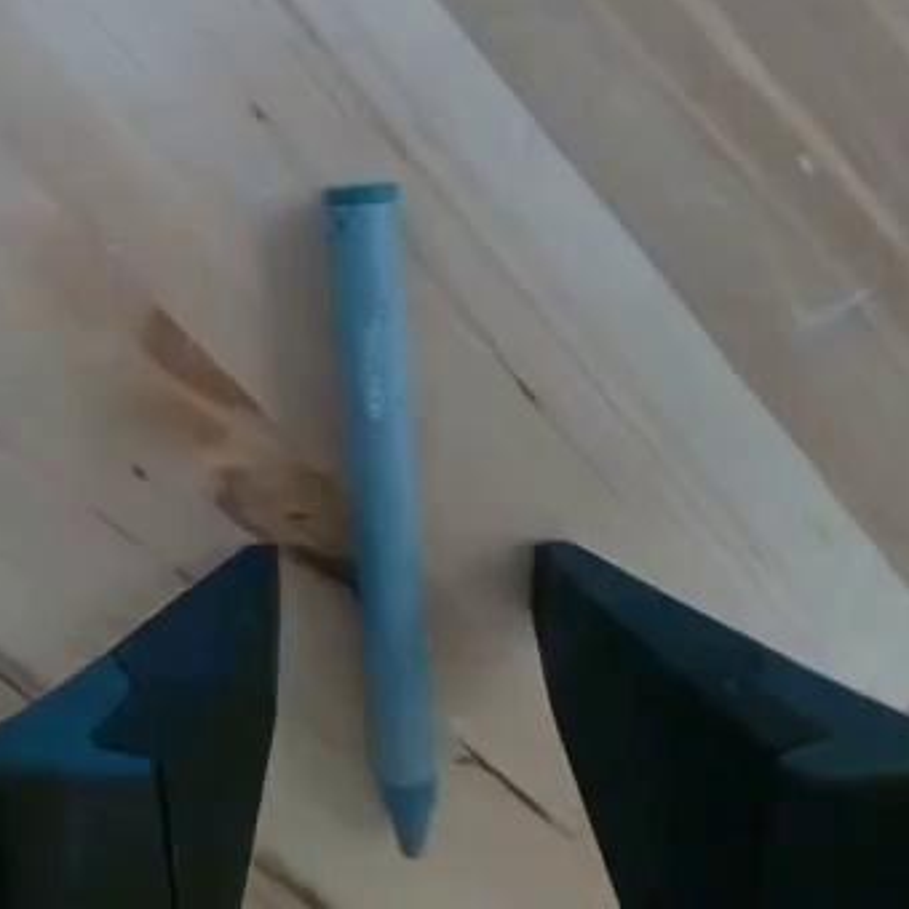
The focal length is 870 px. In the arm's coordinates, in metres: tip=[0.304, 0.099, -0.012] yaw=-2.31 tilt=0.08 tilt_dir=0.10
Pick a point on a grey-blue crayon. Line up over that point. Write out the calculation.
Grey-blue crayon: at (375, 493)
Spot straight below the gripper: (421, 574)
Error right in the image ≈ -0.005 m
Error up in the image ≈ 0.013 m
Image right, in the arm's axes = (cos(yaw), sin(yaw)) = (cos(-2.31), sin(-2.31)) = (-0.674, -0.739)
Image up, in the arm's axes = (-sin(yaw), cos(yaw)) = (0.739, -0.674)
Move = error right · image right + error up · image up = -0.005 · (-0.674, -0.739) + 0.013 · (0.739, -0.674) = (0.013, -0.005) m
Target = tip + move = (0.304, 0.099) + (0.013, -0.005) = (0.317, 0.094) m
Length of the move = √(0.013² + (-0.005)²) = 0.014 m
Lined up before the move (within 0.02 m)? 0.014 < 0.02, so yes
